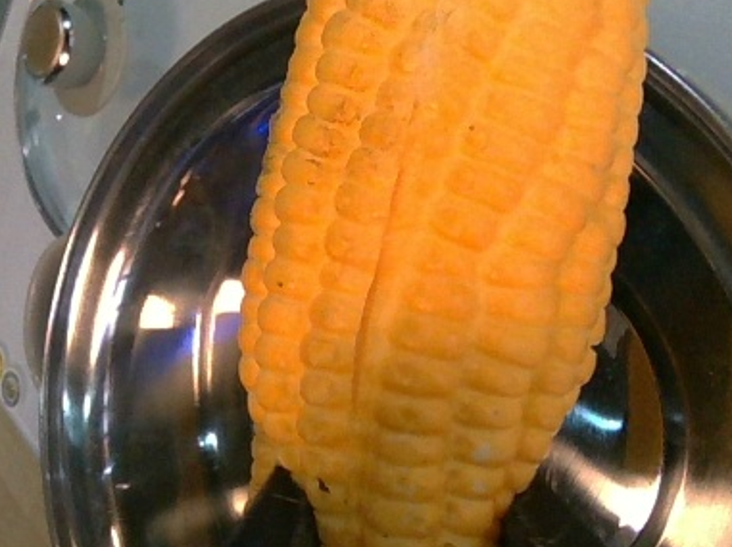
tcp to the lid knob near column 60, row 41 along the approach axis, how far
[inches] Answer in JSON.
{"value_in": 13.2}
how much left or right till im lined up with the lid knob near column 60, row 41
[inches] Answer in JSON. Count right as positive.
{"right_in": -6.1}
